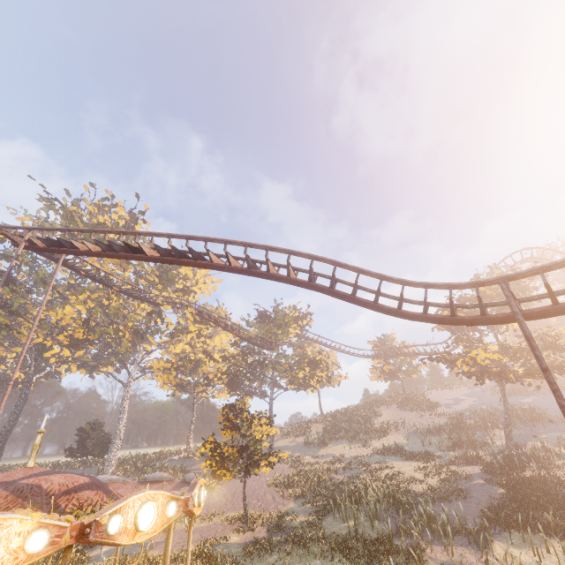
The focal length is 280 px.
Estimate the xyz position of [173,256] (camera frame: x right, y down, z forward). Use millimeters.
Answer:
(-5482, -1309, 14203)

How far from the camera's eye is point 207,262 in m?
12.9

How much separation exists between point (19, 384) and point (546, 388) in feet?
277

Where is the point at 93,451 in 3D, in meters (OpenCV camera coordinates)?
(-23.69, 21.15, 35.34)

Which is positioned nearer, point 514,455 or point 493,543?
point 493,543

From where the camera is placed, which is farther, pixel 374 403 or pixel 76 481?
pixel 374 403

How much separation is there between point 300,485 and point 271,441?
13061mm

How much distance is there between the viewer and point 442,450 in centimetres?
2795

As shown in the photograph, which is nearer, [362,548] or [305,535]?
[362,548]

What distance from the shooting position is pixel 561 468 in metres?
20.5

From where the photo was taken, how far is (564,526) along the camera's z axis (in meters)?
12.6

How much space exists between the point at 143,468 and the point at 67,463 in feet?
40.2

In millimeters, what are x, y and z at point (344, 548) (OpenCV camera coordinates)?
(2900, 12403, 13164)

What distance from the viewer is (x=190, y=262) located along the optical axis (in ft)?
42.8

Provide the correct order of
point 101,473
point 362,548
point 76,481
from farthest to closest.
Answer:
point 101,473, point 362,548, point 76,481

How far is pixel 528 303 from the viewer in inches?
973

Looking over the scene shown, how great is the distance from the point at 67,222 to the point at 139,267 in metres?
15.2

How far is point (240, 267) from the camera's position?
12.5 metres

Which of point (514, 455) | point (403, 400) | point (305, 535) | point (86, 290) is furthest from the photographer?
point (403, 400)

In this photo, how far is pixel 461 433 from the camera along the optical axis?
31.8m

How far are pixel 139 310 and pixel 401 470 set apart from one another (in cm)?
3809

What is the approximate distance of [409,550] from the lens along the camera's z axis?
42.3 ft

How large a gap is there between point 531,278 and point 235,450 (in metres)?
26.8
